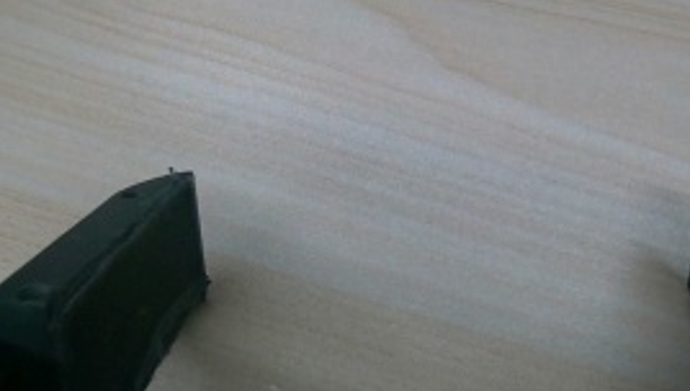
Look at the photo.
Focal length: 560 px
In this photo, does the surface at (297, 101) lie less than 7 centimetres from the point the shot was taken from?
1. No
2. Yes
1
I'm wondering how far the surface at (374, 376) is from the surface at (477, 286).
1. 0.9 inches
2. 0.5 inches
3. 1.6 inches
1
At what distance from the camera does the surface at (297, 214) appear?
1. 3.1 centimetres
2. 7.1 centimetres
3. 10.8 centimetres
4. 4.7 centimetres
3
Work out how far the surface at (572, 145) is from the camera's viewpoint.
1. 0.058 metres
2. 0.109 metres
2
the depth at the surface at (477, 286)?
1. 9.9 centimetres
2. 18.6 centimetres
1
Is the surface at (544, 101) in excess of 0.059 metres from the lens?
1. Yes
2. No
1
